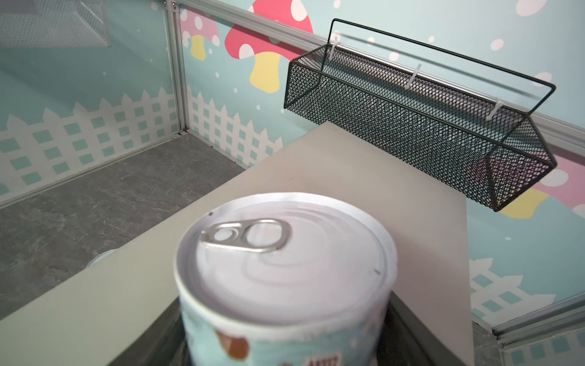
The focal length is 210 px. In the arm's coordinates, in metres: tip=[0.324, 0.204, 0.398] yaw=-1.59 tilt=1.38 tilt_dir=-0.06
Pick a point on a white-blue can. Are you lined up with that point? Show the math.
White-blue can: pixel (287, 243)
Going straight down, the gripper lands at: (270, 323)
Gap right in the image ≈ -0.006 m (measured parallel to the ground, though from here the point appears right of the landing spot)
Gap up in the image ≈ 0.002 m
Image right, in the arm's axes = (cos(yaw), sin(yaw)) = (cos(-1.59), sin(-1.59)) = (-0.019, -1.000)
Image up, in the arm's axes = (-sin(yaw), cos(yaw)) = (1.000, -0.019)
Move = gap right × image right + gap up × image up = -0.006 × (-0.019, -1.000) + 0.002 × (1.000, -0.019) = (0.002, 0.006) m
Target = tip + move = (0.324, 0.204) + (0.002, 0.006) = (0.326, 0.210) m
Distance to move = √(0.002² + 0.006²) = 0.006 m
Lined up (within 0.02 m)? 0.006 < 0.02, so yes
